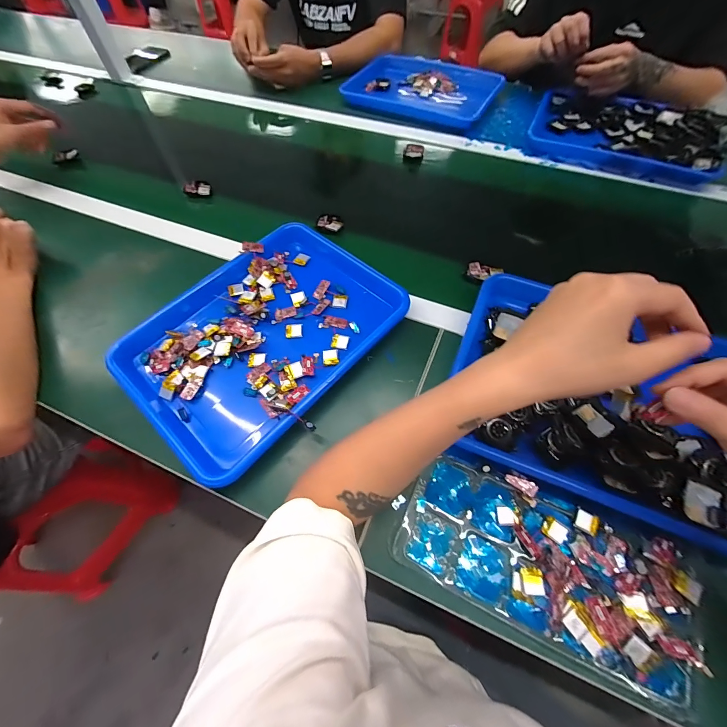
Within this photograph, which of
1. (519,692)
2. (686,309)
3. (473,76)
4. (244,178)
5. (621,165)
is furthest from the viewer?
(244,178)

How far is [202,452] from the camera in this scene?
1.196 ft

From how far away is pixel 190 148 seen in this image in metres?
0.963

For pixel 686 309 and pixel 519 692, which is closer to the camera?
pixel 686 309

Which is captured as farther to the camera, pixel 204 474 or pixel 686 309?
pixel 204 474

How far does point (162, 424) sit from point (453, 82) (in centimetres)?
88.5

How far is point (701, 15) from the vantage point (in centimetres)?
60.8

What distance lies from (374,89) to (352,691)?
3.235 feet

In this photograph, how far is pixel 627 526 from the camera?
0.321 metres

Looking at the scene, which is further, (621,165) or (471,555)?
(621,165)

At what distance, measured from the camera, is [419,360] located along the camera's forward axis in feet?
1.402

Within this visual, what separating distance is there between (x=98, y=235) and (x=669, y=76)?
105.1 cm

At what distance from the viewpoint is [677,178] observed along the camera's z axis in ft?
1.628

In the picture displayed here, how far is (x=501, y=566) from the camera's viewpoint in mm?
321

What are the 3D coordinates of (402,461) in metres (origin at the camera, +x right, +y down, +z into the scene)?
(0.031, 0.077, 0.273)

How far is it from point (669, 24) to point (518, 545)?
100.0cm

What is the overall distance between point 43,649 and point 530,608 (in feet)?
4.162

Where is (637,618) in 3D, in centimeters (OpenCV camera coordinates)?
(23.0, 21.3, 28.9)

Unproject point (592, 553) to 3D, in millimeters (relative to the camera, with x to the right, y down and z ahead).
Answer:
(210, 174, 315)

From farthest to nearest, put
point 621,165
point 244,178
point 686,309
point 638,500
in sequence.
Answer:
point 244,178
point 621,165
point 638,500
point 686,309

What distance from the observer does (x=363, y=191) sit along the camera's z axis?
1.211 meters

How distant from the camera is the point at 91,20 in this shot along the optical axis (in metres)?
0.742

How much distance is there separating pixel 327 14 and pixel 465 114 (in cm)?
59.8
